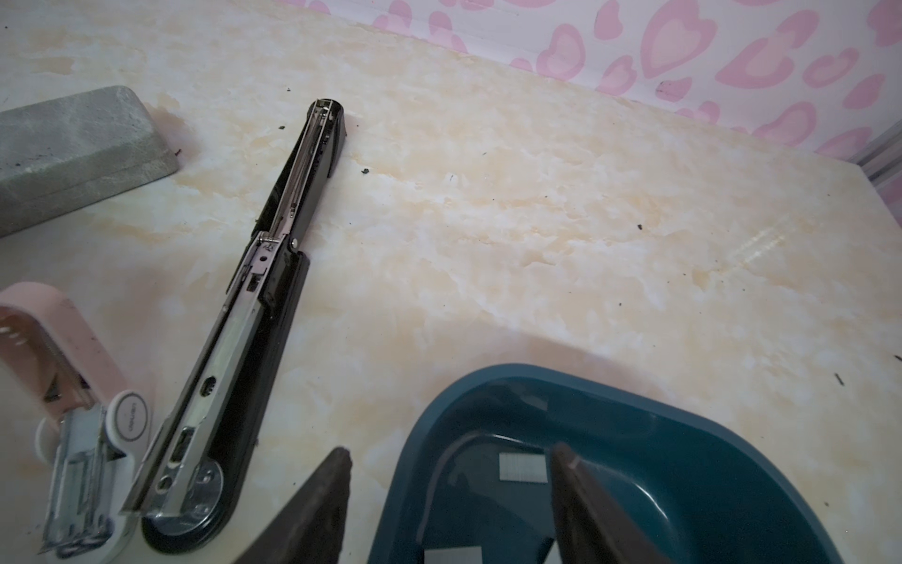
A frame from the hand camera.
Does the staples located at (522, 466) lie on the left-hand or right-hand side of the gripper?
right
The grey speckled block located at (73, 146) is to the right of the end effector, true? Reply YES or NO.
NO
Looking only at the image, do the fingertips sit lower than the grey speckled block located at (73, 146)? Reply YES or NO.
YES
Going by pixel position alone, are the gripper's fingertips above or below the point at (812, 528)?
above
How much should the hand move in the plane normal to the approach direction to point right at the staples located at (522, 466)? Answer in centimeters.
right 4, down 7
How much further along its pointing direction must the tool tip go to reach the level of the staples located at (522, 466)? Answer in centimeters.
5
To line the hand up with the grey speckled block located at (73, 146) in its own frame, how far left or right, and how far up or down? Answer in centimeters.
left 24, up 7
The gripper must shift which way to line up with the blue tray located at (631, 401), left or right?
right
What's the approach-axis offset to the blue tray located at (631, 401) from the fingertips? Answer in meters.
0.04
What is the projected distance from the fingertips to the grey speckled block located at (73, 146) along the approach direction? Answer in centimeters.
16
